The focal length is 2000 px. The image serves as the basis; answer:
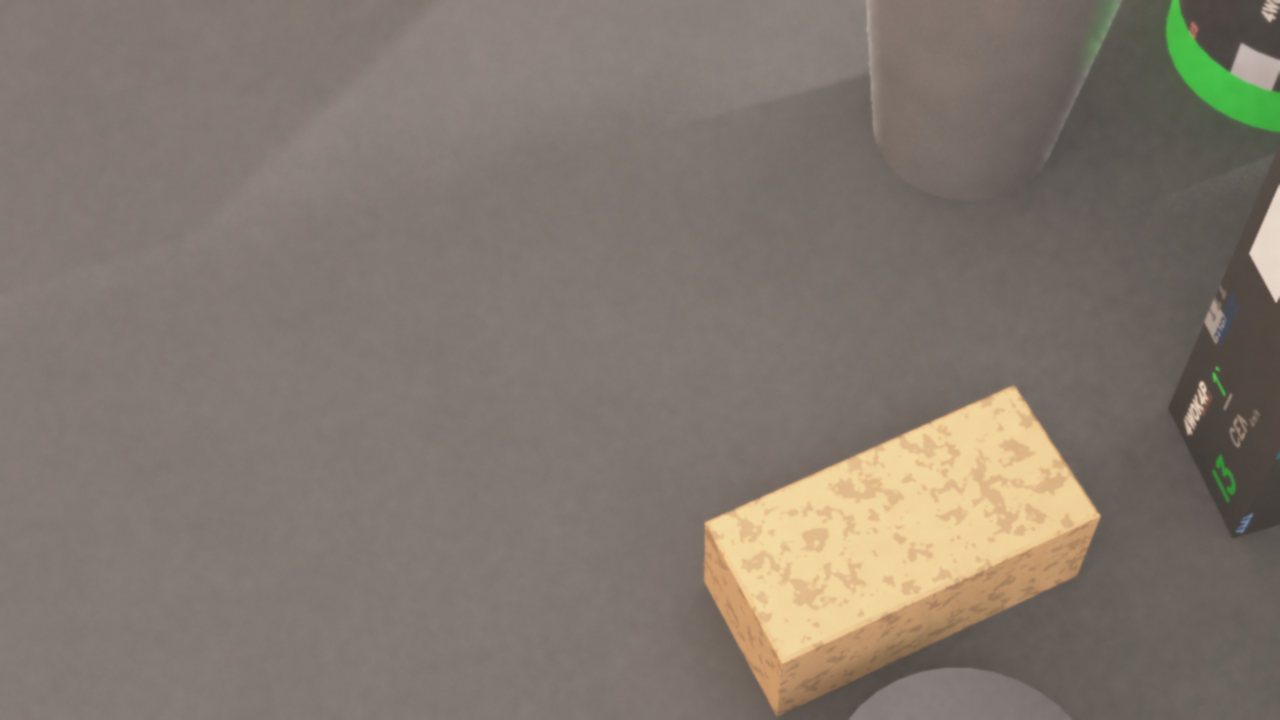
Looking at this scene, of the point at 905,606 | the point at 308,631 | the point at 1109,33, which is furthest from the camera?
the point at 1109,33

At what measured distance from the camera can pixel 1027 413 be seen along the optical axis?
43.1 centimetres

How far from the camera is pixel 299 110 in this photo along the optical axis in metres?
0.517

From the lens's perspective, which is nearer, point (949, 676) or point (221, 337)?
point (949, 676)

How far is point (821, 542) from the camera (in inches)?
16.40

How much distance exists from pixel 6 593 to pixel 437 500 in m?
0.099

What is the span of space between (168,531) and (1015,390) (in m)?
0.194

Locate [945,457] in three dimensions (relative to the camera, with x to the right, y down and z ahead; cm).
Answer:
(6.5, 2.1, 42.6)

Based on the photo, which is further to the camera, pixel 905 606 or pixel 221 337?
pixel 221 337

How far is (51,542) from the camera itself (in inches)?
17.98

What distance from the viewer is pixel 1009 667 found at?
1.430 feet

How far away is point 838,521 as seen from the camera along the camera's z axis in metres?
0.419

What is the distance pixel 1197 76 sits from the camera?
0.509 metres

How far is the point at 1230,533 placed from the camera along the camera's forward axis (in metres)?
0.449

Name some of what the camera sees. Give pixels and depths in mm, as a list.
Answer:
- box (897,548): 416 mm

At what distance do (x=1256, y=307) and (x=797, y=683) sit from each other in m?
0.122

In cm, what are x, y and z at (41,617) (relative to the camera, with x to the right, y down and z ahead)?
(-13.4, 5.8, 44.7)

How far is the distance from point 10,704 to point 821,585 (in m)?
0.179
